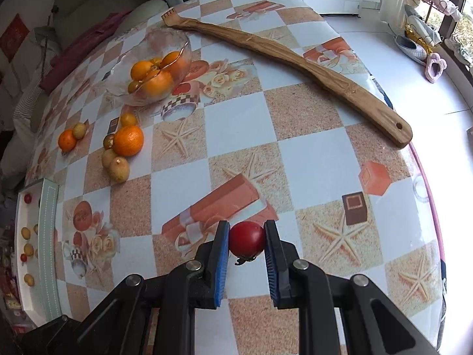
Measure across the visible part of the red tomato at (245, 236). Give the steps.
True size ≈ 2.4 cm
Edges: (240, 221), (253, 260)
Apparent size = √((253 − 240)² + (260 − 221)²) = 41 px
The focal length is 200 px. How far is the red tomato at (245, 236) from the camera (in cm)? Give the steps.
Depth = focal length × true size ÷ apparent size = 200 × 2.4 ÷ 41 = 11.7 cm
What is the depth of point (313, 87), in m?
0.19
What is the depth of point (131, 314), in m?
0.05
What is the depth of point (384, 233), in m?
0.13
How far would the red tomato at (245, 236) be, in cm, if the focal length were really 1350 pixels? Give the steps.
Depth = focal length × true size ÷ apparent size = 1350 × 2.4 ÷ 41 = 79.0 cm
